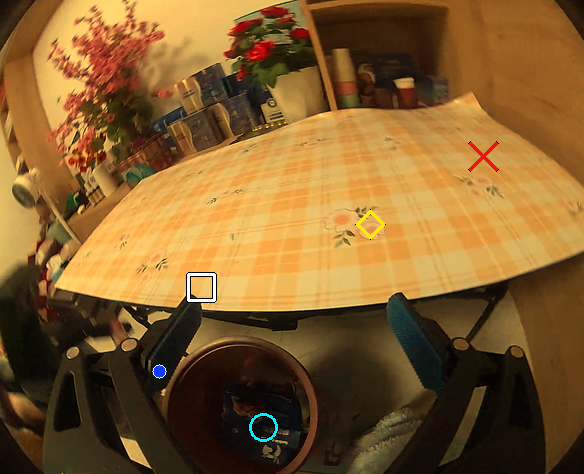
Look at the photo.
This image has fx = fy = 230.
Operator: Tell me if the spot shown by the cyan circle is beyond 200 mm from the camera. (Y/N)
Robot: Y
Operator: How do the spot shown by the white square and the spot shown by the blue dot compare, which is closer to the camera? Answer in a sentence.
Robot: Between the spot shown by the blue dot and the spot shown by the white square, the nearer to the camera turns out to be the spot shown by the blue dot.
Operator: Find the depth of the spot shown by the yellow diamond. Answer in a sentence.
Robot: The spot shown by the yellow diamond lies at roughly 234 mm from the camera.
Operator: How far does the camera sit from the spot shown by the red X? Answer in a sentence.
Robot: The spot shown by the red X is at a depth of 271 mm.
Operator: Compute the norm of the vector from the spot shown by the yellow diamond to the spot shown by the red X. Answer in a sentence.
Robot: The actual distance between the spot shown by the yellow diamond and the spot shown by the red X is close to 270 mm.
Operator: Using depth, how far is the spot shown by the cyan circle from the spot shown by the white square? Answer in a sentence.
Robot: From the spot shown by the cyan circle to the spot shown by the white square it is 295 mm.
